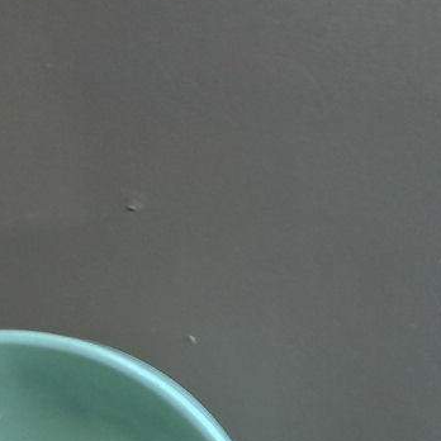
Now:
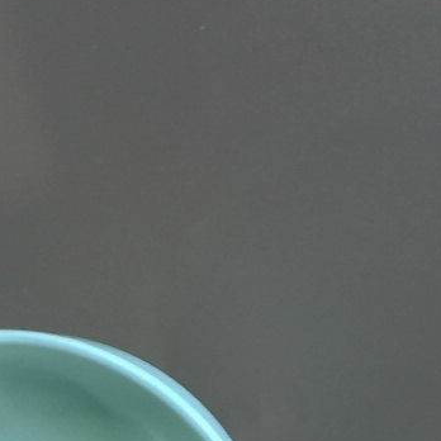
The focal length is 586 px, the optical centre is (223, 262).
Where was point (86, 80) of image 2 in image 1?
out of view
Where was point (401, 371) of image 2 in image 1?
out of view
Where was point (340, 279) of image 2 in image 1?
out of view
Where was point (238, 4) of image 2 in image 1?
out of view
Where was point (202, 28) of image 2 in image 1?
out of view
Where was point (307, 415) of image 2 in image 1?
out of view
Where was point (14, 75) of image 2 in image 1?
out of view
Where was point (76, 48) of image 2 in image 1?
out of view
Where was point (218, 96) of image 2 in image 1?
out of view
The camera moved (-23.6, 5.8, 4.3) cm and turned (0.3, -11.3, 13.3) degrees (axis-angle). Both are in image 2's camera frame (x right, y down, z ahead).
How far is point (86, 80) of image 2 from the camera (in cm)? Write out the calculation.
In image 1: out of view, so can't triangulate
Estimated depth: about 22.5 cm
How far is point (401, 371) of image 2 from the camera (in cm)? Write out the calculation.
In image 1: out of view, so can't triangulate
Estimated depth: about 20.4 cm
